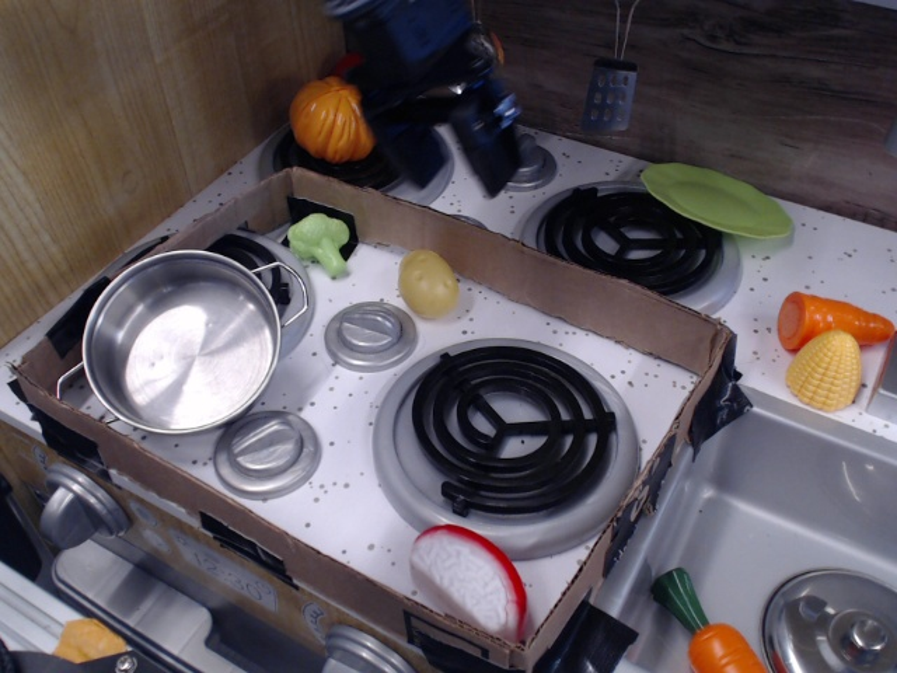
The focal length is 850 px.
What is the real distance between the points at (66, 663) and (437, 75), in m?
0.27
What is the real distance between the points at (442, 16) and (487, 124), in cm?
5.3
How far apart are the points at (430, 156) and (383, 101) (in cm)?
4.0
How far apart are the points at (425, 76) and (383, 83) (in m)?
0.03
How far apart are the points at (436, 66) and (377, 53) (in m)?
0.03
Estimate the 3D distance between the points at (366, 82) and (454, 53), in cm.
4.9
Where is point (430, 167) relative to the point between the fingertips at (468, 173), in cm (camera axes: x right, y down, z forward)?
-2.0, -0.6, 1.6
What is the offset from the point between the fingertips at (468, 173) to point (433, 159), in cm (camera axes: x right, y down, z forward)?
-1.8, -1.1, 1.6
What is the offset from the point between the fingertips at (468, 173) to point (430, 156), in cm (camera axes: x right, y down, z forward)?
-2.0, -1.2, 1.5
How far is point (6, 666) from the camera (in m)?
0.26
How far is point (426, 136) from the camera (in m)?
0.45
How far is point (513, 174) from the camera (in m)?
0.41
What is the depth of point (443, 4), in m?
0.38
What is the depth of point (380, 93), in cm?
42.5
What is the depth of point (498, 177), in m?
0.40
